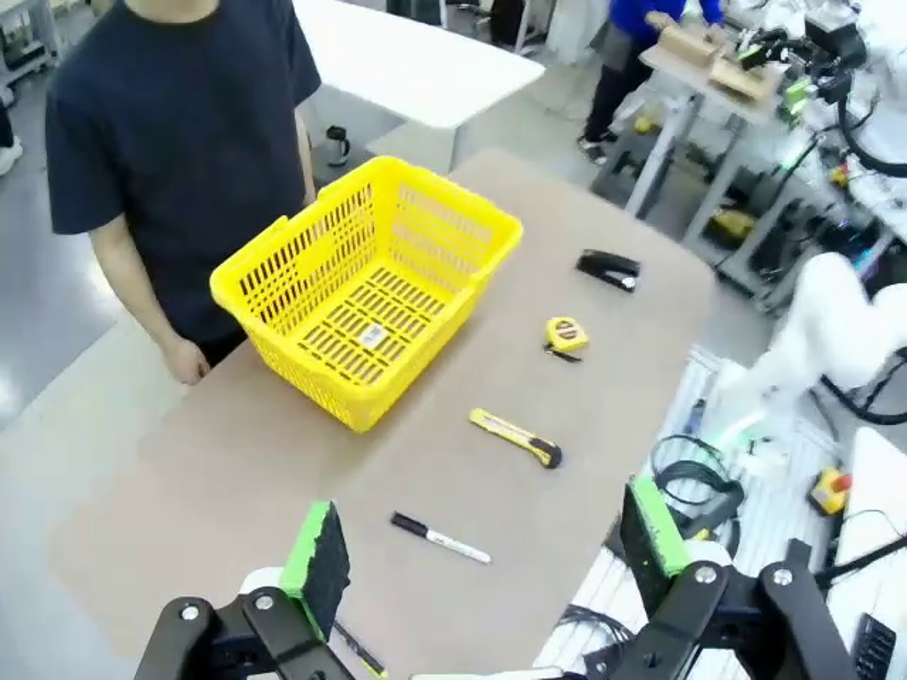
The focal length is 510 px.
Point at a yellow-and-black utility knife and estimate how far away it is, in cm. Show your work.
Location: (546, 452)
Edge pixels: (474, 409), (560, 461)
Apparent size = sqrt((560 - 474)^2 + (461 - 409)^2) = 100 px
True size: about 14.3 cm
Distance = focal length * true size / apparent size = 510 * 14.3 / 100 = 72.9 cm
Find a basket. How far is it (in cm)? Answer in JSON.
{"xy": [350, 291], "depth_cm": 81.5}
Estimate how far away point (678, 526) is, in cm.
78.5
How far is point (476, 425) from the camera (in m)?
0.721
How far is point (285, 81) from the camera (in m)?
0.694
